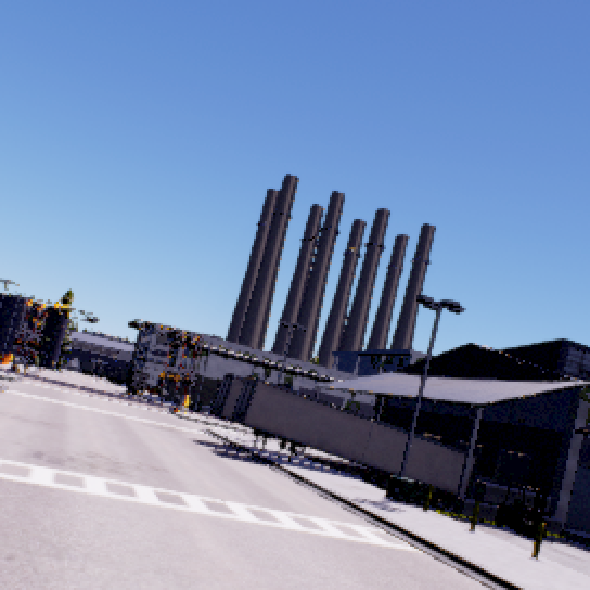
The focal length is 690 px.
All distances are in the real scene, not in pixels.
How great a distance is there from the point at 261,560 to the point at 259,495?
33.7 ft

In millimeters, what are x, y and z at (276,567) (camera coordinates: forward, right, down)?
(13802, -378, 5710)

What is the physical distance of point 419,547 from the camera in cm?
2029

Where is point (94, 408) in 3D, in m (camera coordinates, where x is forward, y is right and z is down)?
(51.09, -14.81, 8.81)

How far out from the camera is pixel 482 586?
16733mm

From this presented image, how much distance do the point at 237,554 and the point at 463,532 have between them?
13.6m

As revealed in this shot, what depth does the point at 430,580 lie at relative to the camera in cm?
1606

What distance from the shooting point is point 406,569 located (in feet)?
54.9

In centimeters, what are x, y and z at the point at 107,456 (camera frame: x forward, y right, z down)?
(2534, -693, 616)

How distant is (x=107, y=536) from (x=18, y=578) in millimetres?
3657

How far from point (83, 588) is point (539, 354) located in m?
36.2

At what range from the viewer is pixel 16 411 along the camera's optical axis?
115 feet

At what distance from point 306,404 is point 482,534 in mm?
15828

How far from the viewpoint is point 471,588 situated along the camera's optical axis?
1614 centimetres

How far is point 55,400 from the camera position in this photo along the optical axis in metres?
50.6

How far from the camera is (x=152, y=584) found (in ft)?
35.1

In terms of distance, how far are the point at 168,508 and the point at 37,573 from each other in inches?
308

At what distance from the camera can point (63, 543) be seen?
39.3ft
